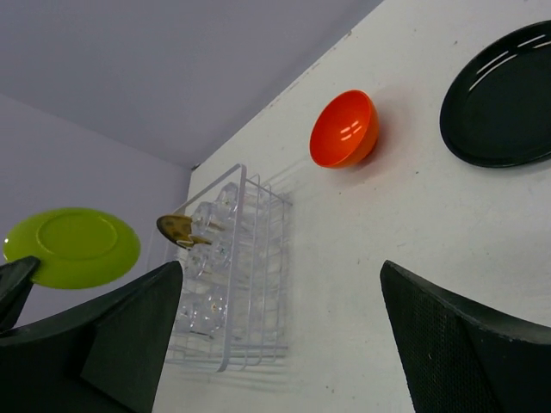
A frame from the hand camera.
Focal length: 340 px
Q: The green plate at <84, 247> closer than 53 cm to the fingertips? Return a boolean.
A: True
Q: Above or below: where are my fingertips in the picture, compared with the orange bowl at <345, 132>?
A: Below
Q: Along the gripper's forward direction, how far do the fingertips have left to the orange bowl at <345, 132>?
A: 32.3 cm
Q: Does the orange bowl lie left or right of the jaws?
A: Right
